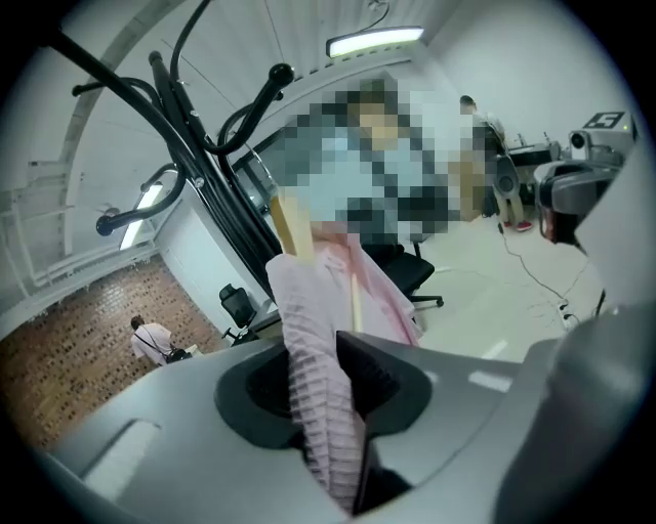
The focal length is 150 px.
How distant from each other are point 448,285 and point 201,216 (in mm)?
3381

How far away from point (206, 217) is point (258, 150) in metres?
1.332

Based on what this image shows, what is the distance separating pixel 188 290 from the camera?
7.756 feet

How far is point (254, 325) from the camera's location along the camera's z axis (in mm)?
1322

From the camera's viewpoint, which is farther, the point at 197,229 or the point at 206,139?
the point at 197,229

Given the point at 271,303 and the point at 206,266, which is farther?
the point at 206,266

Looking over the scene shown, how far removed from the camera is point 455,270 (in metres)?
1.418

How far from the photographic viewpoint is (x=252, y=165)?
2083 mm

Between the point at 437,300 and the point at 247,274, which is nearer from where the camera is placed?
the point at 437,300

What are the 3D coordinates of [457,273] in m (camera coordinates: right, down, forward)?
(1.450, 0.146, 1.371)

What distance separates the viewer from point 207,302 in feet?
7.979

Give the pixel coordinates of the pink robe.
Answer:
(314, 338)

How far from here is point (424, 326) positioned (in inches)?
45.73

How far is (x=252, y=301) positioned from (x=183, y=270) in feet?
4.760

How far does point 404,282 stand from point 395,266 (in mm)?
273

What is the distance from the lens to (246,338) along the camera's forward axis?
195.8 centimetres

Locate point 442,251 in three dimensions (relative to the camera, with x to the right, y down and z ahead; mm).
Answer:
(1627, -126, 1824)

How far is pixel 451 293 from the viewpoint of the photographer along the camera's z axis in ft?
4.089
